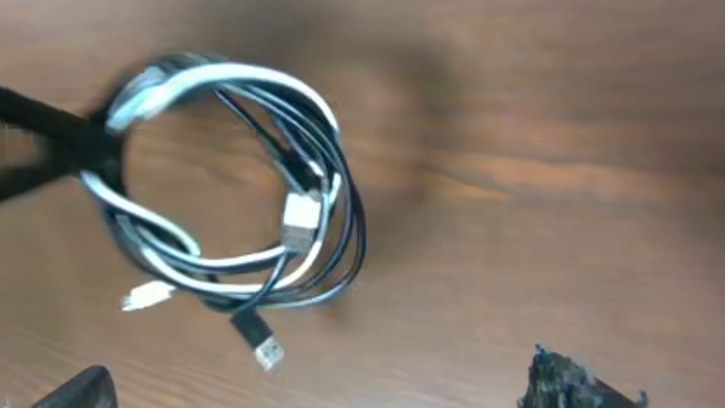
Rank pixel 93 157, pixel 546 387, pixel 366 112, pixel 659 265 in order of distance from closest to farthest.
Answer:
1. pixel 546 387
2. pixel 93 157
3. pixel 659 265
4. pixel 366 112

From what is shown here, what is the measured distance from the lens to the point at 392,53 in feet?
1.21

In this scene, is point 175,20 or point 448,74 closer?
point 448,74

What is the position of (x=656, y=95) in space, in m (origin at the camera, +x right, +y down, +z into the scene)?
(0.146, -0.055, 0.300)

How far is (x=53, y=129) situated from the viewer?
0.754 ft

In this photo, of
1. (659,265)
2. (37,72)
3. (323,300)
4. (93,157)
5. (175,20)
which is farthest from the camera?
(37,72)

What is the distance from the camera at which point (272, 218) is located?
36.8 centimetres

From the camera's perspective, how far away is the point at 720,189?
0.28 metres

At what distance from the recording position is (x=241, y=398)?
1.115 ft

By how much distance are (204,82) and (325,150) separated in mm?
58

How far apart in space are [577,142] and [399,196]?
99mm

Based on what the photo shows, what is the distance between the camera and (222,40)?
43.2 cm

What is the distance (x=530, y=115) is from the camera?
32.2 centimetres

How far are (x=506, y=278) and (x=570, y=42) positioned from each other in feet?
0.44

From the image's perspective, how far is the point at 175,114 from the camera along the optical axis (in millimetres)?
431

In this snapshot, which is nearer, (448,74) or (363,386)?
(363,386)

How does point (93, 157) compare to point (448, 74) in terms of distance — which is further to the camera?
point (448, 74)

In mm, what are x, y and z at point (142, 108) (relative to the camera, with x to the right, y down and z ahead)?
(-94, -41, 234)

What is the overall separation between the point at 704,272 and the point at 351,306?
0.17 metres

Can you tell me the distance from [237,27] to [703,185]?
1.057 feet

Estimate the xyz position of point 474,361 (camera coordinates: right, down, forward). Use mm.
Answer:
(57, 81, 296)

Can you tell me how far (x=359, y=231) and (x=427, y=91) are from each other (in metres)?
0.10

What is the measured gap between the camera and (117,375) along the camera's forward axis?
1.251ft
